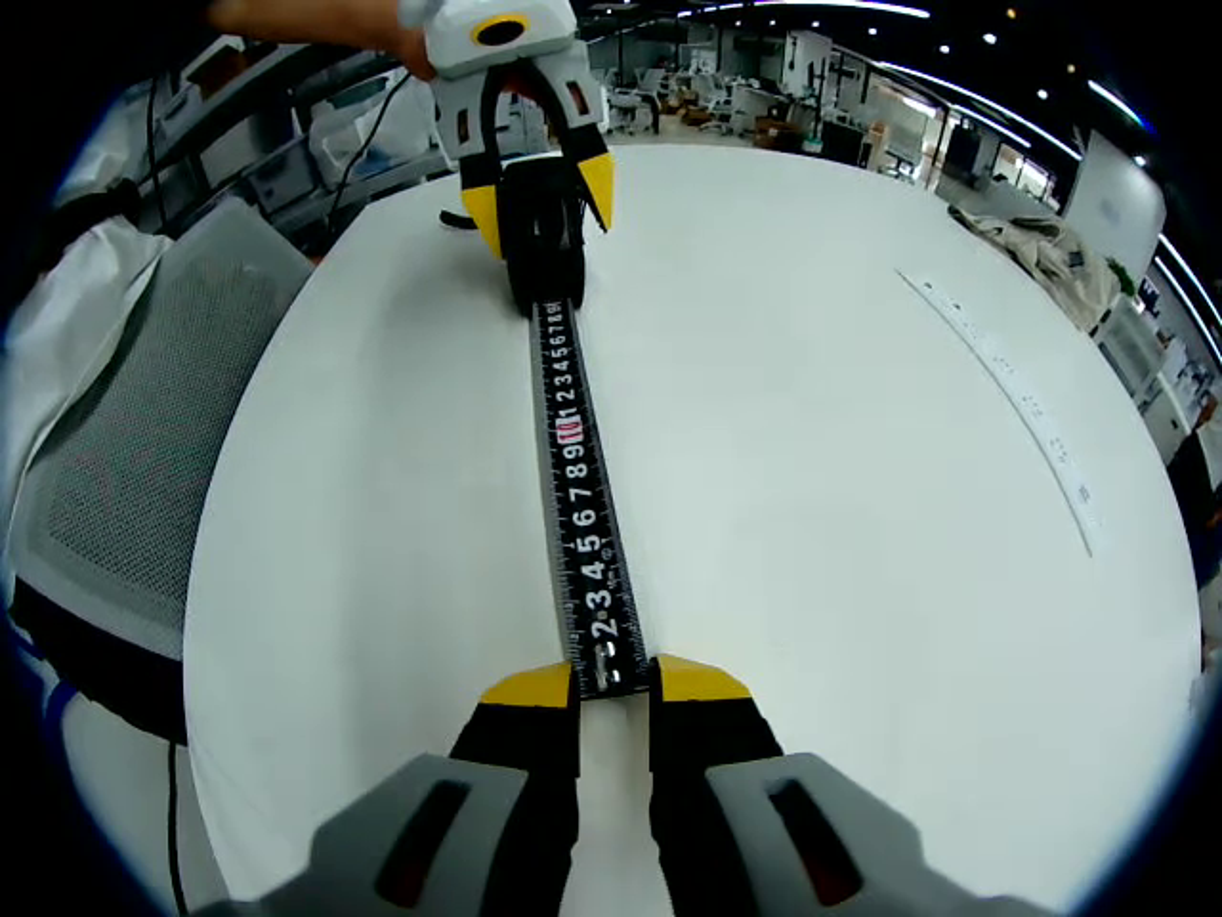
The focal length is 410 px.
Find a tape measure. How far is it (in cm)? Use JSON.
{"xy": [608, 658], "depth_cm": 11.4}
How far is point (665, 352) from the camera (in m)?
0.205
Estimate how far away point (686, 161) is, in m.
0.429
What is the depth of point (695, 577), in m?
0.142
